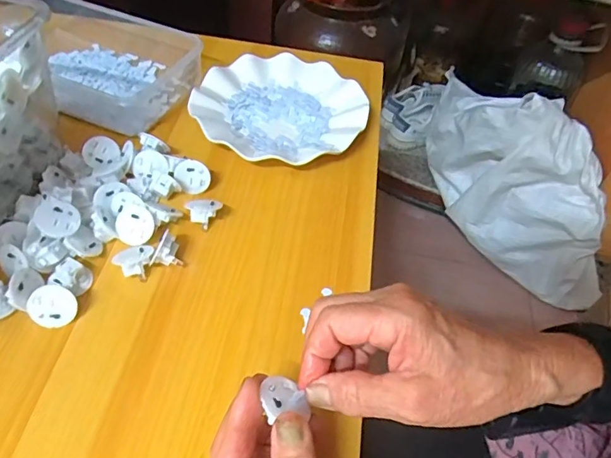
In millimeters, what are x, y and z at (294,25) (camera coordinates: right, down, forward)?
(-26, -477, 1166)

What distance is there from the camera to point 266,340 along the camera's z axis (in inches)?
14.99

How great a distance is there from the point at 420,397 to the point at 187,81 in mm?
462

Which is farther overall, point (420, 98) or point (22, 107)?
point (420, 98)

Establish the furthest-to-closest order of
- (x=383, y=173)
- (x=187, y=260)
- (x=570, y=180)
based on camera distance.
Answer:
(x=383, y=173), (x=570, y=180), (x=187, y=260)

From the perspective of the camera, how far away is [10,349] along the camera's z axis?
1.167 feet

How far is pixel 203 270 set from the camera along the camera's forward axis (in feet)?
1.363

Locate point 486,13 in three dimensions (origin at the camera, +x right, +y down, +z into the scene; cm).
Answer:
(45.5, -54.3, 125.3)

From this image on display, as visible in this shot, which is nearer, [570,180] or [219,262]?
[219,262]

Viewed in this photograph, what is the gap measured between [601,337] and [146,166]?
38.9cm

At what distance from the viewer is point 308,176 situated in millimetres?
498

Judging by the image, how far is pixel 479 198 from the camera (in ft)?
3.389

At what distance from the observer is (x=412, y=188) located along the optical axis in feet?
3.904

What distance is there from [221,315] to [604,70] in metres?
1.075

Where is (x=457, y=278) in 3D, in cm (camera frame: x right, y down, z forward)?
(33.9, 11.1, 111.3)

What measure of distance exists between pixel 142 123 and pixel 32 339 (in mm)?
256

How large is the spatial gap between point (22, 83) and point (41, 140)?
6.8 cm

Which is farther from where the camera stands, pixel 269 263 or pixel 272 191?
pixel 272 191

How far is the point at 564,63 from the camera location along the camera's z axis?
1.109 meters

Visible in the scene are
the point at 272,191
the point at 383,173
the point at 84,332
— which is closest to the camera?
the point at 84,332

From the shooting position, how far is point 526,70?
3.956ft

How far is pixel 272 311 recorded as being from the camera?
399 millimetres

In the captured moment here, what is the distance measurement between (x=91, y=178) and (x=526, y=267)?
883mm
